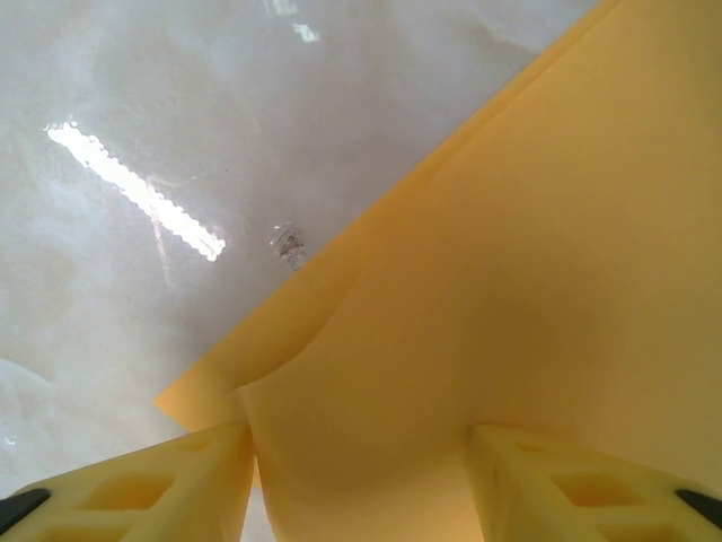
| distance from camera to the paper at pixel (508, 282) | 7.5cm |
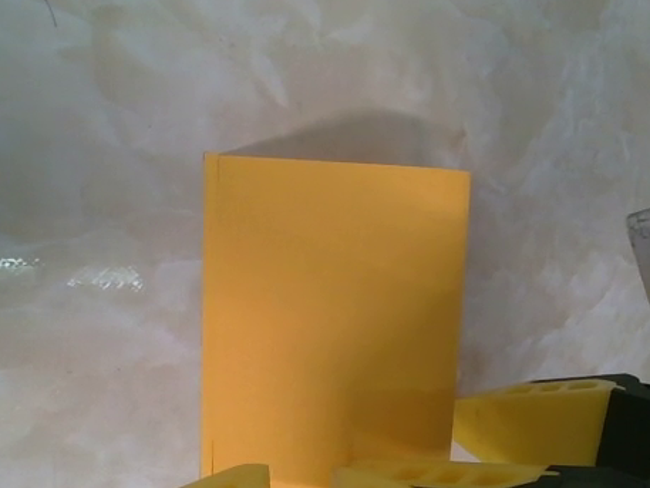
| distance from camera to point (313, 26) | 17.6cm |
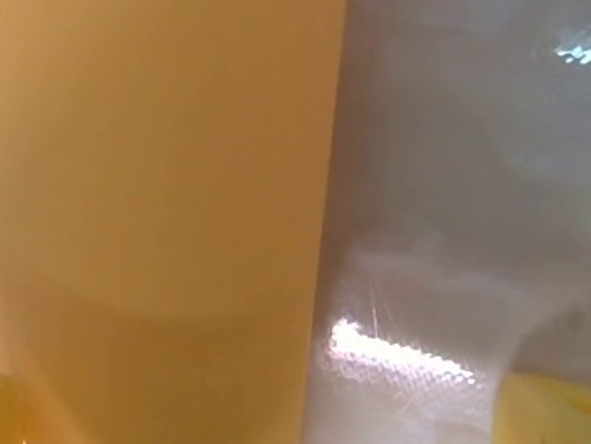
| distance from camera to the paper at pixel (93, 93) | 8.7cm |
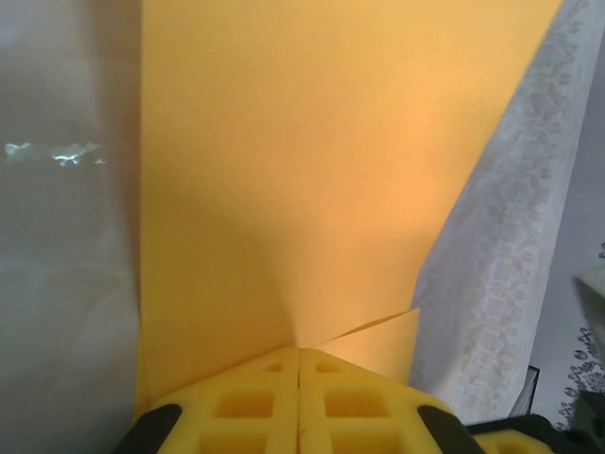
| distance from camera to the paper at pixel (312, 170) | 8.9cm |
